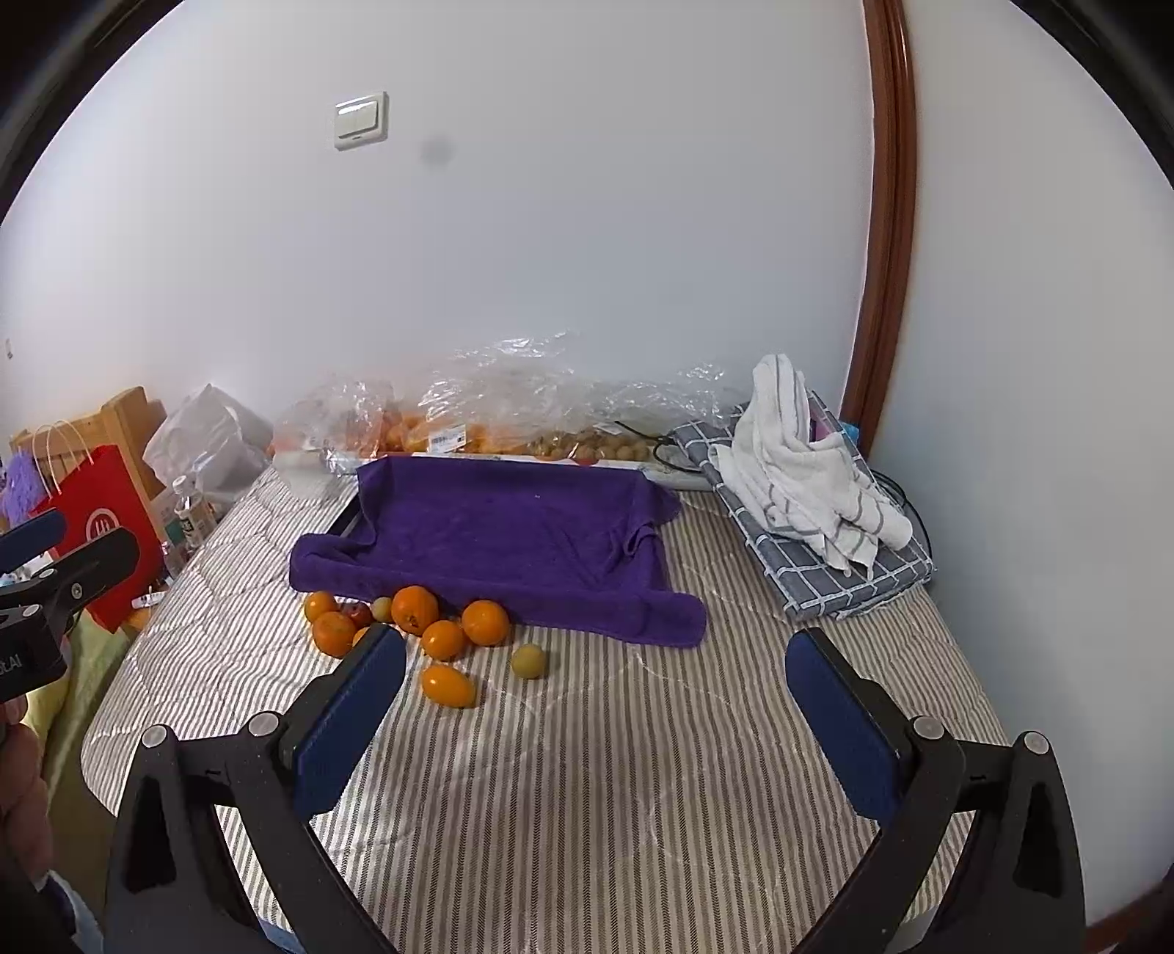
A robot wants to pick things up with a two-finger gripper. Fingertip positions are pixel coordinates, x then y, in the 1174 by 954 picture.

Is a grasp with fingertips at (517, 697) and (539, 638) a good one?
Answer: Yes

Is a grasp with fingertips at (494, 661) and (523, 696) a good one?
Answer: No

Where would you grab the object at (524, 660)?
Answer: [[498, 670], [559, 663]]

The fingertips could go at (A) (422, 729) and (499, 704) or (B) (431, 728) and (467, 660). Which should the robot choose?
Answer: B

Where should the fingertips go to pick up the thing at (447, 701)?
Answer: [[415, 661], [489, 725]]

